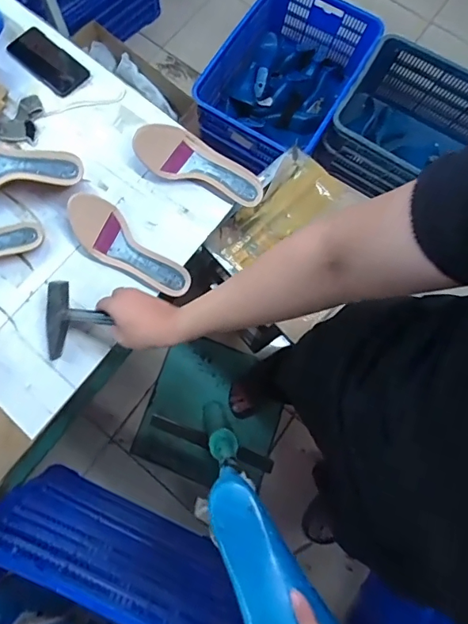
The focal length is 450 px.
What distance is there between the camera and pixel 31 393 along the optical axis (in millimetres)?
737

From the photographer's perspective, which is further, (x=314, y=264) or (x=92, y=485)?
(x=92, y=485)

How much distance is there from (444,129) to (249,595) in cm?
175.0

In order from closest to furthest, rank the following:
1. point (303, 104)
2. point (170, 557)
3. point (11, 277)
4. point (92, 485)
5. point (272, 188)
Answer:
point (11, 277) → point (272, 188) → point (170, 557) → point (92, 485) → point (303, 104)

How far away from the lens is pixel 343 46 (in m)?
1.58

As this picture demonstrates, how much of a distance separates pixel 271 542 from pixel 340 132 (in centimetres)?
118.9

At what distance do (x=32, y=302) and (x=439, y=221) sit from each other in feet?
2.14

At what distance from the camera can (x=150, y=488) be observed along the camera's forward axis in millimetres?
1505

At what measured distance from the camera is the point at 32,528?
3.381 ft

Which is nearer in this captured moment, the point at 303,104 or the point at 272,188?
the point at 272,188

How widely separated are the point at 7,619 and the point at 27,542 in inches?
11.19

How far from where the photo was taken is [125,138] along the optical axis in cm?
78.7

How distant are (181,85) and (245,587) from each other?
1.64 m

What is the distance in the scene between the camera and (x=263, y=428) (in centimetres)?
153.1

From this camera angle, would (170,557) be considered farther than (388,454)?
Yes

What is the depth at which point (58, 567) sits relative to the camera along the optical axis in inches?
36.91

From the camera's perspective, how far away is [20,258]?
745 mm

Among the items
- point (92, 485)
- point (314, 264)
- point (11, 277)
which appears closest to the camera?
point (314, 264)

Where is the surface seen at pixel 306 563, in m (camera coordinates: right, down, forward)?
(0.197, 0.681, 1.527)

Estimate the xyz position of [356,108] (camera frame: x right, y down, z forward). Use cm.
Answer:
(49.7, -83.4, 172.2)

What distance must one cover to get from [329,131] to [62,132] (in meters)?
0.89

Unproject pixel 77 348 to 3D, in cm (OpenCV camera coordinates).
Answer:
(-26.0, 4.8, 75.1)

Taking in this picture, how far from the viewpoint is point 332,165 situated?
1.55 m
